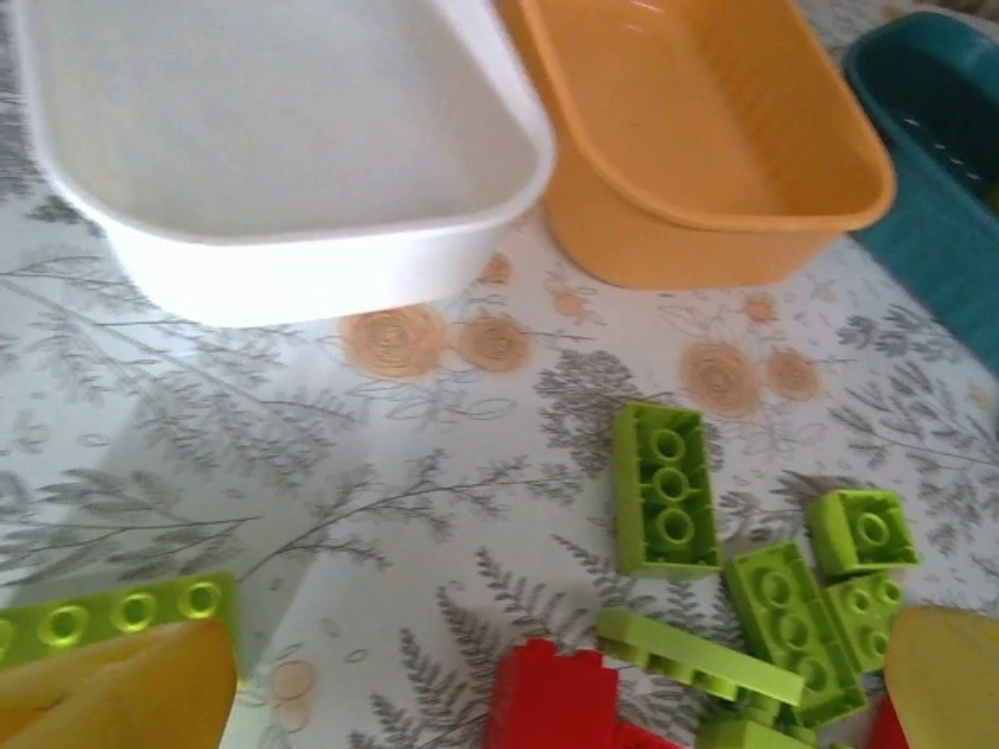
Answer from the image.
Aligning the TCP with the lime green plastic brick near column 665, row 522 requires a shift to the right.
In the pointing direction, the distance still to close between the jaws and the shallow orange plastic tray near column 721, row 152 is 33.1 cm.
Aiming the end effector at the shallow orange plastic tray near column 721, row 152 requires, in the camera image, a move up.
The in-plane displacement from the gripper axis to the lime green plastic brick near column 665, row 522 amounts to 4.2 cm to the right and 7.2 cm down.
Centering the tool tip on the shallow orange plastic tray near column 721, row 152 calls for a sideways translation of 9.7 cm to the right.
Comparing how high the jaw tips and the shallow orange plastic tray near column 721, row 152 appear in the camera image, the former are lower.
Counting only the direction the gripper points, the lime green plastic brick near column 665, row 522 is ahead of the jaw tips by 13.0 cm.
